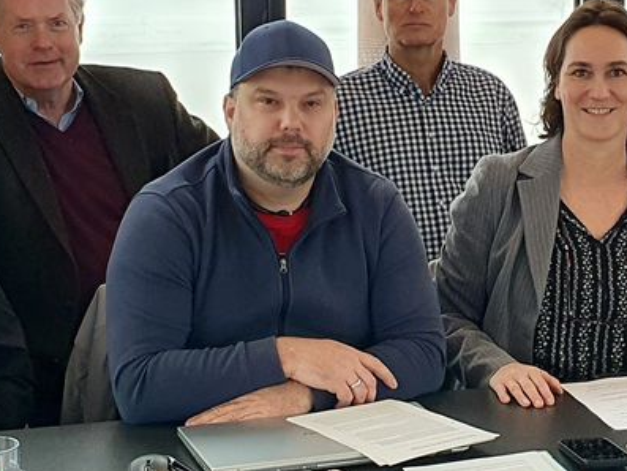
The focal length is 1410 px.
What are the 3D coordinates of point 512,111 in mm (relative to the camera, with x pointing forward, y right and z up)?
(3810, 544, 339)

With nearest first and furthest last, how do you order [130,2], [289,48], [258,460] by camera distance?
1. [258,460]
2. [289,48]
3. [130,2]

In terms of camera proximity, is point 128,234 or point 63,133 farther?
point 63,133

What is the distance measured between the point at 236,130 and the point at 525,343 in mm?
717

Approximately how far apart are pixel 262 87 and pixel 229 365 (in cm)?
51

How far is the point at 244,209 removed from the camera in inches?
102

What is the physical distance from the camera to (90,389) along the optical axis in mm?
2723

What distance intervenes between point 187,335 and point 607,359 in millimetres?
855

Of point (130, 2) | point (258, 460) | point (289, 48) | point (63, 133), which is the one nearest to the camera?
point (258, 460)

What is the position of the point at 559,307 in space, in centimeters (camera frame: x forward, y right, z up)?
(279, 49, -14)

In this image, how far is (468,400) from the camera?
2.55 m

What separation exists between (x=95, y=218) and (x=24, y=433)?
3.08 feet

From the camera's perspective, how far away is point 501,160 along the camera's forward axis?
2895mm

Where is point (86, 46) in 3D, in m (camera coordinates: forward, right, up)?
(4.33, -0.68, 0.57)

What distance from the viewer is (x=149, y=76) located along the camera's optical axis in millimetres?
3523

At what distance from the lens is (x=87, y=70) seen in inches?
136

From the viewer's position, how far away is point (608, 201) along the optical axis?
2.85 m

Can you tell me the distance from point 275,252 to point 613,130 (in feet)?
2.46

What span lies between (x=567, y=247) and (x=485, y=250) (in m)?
0.17

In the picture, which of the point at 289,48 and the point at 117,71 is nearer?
the point at 289,48

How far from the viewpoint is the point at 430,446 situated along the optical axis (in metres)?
2.25

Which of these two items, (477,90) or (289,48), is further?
(477,90)

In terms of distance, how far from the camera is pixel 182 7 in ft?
14.3
